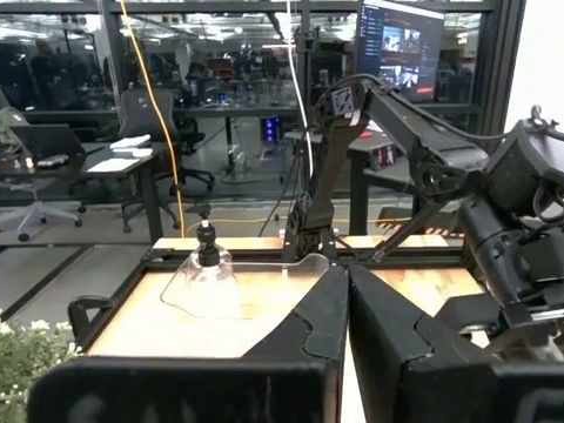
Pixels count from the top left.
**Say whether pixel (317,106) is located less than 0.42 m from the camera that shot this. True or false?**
False

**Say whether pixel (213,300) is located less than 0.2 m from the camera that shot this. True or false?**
False

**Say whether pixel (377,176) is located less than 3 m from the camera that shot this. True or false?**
True

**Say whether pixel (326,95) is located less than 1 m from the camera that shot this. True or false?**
True

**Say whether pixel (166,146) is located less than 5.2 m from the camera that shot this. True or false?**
True

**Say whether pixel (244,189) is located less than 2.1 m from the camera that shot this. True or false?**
False

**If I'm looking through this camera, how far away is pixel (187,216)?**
3.12 m

